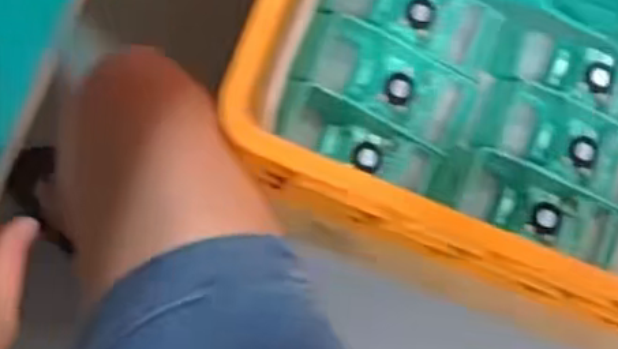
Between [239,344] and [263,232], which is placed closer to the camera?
[239,344]

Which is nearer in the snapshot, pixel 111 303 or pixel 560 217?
pixel 111 303

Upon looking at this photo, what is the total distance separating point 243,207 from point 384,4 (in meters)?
0.391

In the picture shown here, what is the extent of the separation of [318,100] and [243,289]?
0.346 meters

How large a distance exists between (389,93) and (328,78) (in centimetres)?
6.6

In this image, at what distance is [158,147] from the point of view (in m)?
0.575

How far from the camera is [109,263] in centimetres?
56.9

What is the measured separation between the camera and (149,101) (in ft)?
1.864

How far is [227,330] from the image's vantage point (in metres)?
0.542

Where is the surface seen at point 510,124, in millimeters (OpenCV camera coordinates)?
(219, -54, 947)

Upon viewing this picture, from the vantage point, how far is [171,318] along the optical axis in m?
0.542

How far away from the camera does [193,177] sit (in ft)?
1.938

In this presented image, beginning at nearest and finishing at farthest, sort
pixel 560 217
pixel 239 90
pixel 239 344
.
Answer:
pixel 239 344
pixel 239 90
pixel 560 217

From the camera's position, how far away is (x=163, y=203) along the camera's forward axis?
582mm

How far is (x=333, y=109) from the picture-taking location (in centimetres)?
87.5

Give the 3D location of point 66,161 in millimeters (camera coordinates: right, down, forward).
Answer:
(-184, -10, 645)

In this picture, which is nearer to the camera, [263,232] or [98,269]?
[98,269]

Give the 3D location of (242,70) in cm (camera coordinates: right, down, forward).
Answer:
(-4.7, -7.4, 60.6)

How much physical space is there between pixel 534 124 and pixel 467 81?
94 millimetres

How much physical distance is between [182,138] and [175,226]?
6.1 cm

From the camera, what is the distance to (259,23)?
0.614 meters

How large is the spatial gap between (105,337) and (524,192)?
1.664 ft

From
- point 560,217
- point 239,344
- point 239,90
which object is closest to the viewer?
point 239,344
